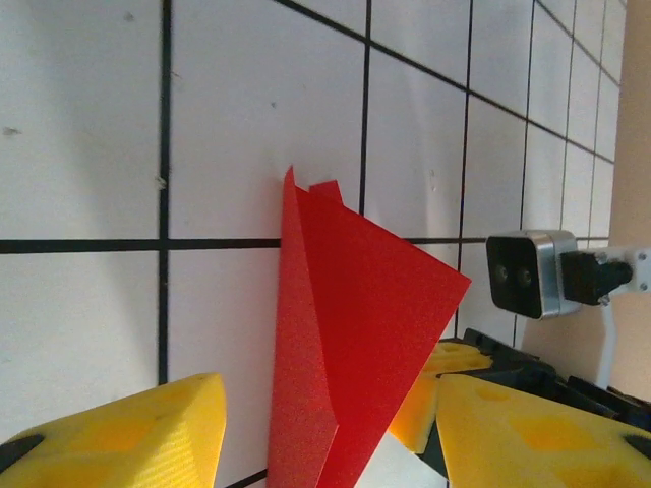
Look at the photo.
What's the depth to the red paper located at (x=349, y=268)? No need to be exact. 16cm
